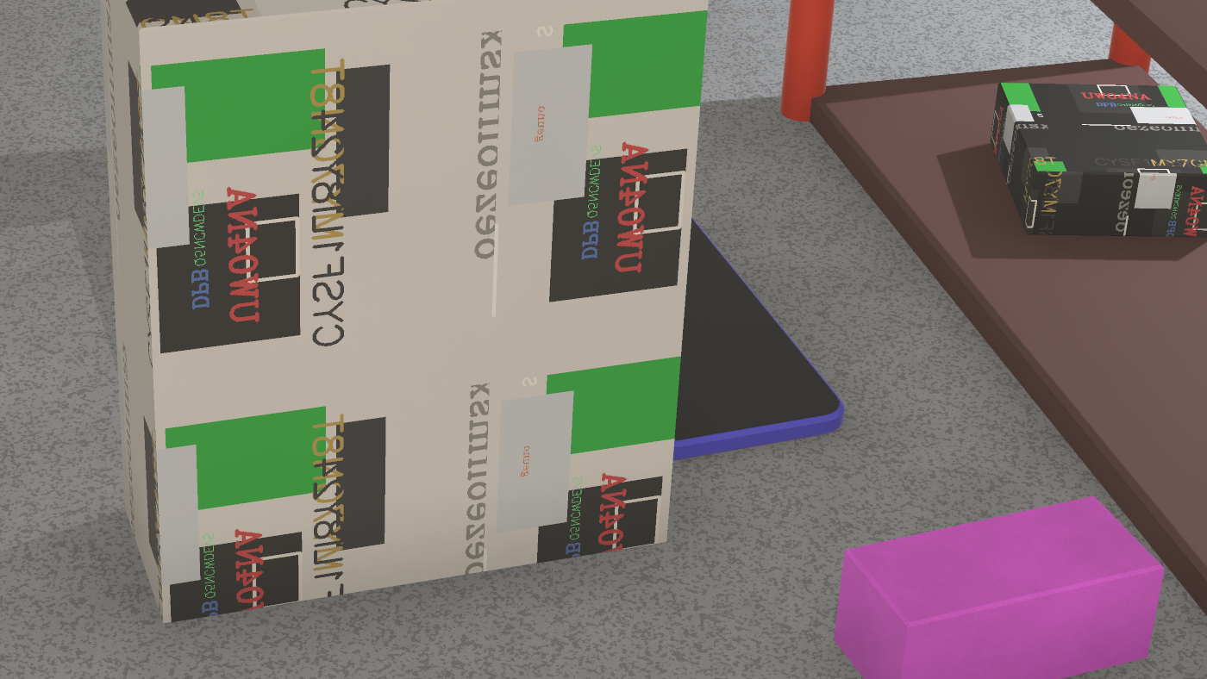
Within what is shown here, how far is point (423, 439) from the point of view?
855 millimetres

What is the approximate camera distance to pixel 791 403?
972 millimetres

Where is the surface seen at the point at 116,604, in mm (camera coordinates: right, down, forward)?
(-154, 84, 867)

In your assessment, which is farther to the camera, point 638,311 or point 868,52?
point 868,52

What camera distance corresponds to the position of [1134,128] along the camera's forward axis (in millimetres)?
1100

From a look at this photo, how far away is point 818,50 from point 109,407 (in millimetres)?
362

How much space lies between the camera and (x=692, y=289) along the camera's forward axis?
3.399 ft

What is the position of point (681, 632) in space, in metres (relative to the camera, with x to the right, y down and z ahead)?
(0.025, 0.093, 0.869)

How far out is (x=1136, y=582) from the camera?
0.849 metres

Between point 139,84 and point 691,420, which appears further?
point 691,420

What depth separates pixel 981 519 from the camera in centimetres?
93.1

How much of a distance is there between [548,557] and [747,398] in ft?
0.377

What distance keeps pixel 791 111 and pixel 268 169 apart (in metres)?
0.431

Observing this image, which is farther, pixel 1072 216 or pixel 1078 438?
pixel 1072 216

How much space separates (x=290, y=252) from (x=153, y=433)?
73 mm

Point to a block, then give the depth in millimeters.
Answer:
(1001,598), 831 millimeters

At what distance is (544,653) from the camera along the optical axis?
2.811ft

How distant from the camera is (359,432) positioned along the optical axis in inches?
33.30
